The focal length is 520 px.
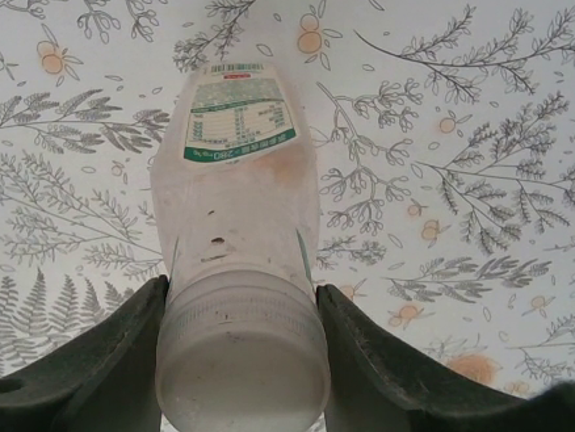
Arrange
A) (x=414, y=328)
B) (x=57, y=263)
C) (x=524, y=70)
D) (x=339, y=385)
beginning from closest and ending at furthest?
(x=339, y=385) → (x=524, y=70) → (x=57, y=263) → (x=414, y=328)

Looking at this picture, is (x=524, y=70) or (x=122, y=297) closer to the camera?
(x=524, y=70)

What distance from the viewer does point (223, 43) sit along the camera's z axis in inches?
10.89

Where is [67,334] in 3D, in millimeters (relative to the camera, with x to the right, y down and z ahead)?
(-151, 81, 342)

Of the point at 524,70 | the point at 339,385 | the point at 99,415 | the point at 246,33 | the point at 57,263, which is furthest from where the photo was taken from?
the point at 57,263

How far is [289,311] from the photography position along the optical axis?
0.385 feet

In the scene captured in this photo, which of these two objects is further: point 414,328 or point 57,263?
point 414,328

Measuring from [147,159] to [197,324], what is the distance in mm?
205

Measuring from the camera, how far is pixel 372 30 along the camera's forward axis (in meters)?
0.282

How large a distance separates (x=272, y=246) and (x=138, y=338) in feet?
0.158

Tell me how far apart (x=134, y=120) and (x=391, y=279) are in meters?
0.192

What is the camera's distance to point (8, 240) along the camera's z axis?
0.311 m

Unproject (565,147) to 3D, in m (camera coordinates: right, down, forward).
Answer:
(0.166, -0.041, 0.321)

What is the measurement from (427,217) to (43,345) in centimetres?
27.2

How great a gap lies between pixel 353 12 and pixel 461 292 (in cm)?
19.6

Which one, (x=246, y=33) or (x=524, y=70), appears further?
(x=524, y=70)

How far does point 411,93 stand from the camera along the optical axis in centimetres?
29.8

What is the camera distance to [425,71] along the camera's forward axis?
0.965 ft

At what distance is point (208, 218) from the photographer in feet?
0.478

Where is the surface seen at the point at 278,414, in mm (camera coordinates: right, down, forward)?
(-2, 45, 117)

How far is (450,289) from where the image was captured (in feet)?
1.166

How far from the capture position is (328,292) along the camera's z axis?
135 mm

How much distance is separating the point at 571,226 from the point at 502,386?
13.4cm
